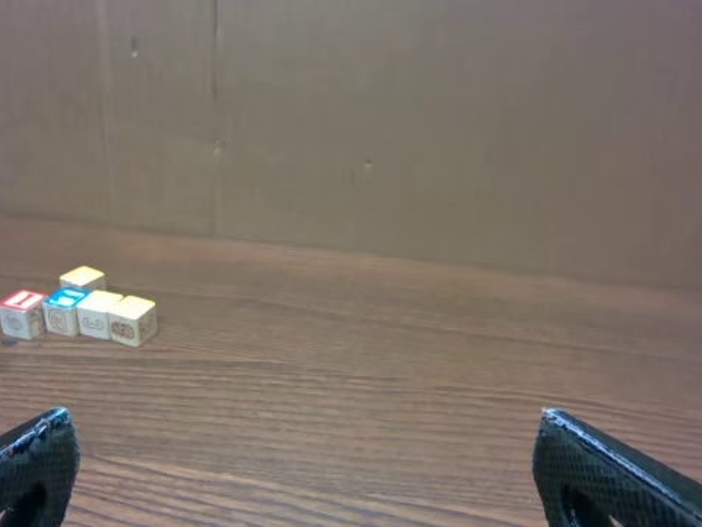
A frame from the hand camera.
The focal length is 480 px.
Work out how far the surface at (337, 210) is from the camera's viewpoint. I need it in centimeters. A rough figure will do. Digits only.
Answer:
61
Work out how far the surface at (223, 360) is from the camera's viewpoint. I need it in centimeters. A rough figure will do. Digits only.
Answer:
40
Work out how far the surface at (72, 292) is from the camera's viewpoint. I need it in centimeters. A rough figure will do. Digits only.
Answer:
41
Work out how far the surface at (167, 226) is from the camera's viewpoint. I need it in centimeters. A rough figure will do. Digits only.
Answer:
62
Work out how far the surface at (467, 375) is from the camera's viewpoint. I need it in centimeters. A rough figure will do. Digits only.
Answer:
43
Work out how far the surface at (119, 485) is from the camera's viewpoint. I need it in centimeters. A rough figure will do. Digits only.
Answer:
28
